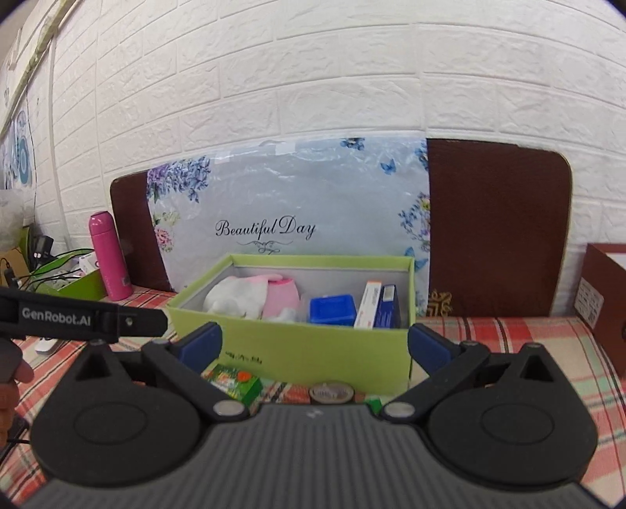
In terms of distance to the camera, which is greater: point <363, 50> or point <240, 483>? point <363, 50>
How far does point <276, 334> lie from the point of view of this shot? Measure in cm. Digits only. 27.1
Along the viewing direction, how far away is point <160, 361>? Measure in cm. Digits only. 7.3
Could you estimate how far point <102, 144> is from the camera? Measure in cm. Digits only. 52.4
